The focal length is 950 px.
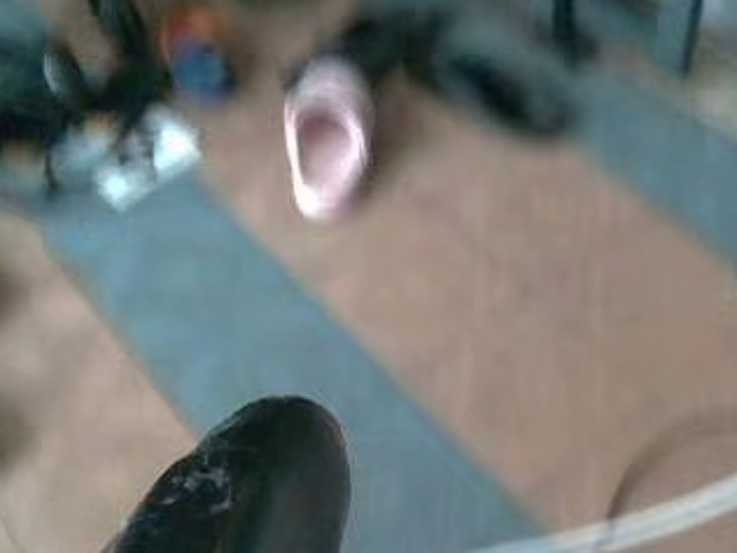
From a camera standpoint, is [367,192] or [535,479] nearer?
[535,479]

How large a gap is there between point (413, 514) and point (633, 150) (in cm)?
50.8

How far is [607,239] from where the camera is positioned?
39.88 inches

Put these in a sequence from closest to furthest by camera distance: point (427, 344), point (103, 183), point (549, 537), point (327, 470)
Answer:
point (327, 470) < point (549, 537) < point (427, 344) < point (103, 183)

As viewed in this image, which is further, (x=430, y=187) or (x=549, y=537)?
(x=430, y=187)

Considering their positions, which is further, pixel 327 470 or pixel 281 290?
pixel 281 290

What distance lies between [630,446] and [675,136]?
1.362 ft

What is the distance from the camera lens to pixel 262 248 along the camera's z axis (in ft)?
3.541

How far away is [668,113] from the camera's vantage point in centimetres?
112.0

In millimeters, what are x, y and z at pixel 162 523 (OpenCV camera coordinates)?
(-15, 19, 72)

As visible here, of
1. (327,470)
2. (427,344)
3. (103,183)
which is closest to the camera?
(327,470)

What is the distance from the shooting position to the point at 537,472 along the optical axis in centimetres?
85.8

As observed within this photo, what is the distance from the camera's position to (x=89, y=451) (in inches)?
37.30

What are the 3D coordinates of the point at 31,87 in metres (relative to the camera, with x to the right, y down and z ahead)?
(-0.394, -0.219, 1.221)

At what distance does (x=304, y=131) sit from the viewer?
112.2 centimetres

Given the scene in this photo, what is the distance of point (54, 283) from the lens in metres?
1.092

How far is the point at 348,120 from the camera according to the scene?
1.104 meters

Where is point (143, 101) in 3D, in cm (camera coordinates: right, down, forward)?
(-26.8, -20.9, 123.3)

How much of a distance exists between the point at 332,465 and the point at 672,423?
2.720ft

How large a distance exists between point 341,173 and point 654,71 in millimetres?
412

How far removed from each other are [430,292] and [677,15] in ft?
1.432

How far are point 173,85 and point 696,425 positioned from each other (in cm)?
76.7

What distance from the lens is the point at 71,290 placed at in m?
1.082
